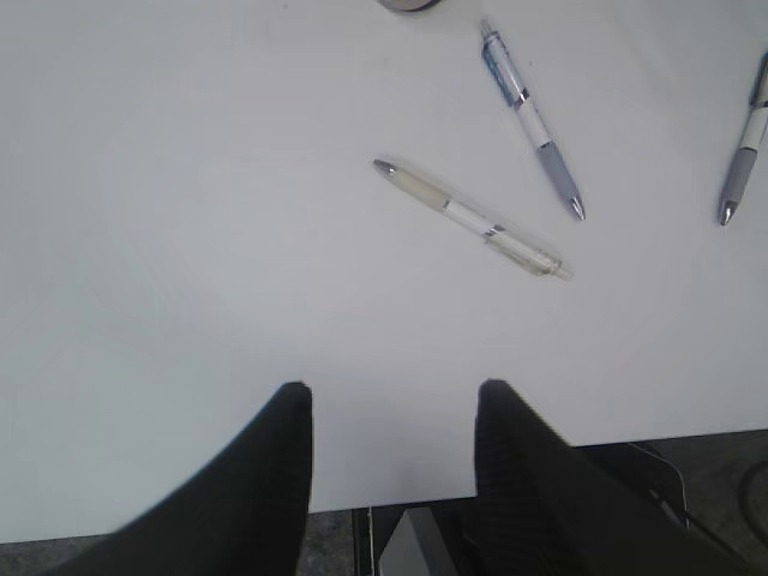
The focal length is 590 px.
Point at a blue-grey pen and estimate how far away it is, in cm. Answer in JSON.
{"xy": [497, 59], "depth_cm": 39.0}
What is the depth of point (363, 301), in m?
0.374
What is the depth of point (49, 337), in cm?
35.5
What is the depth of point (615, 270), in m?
0.392
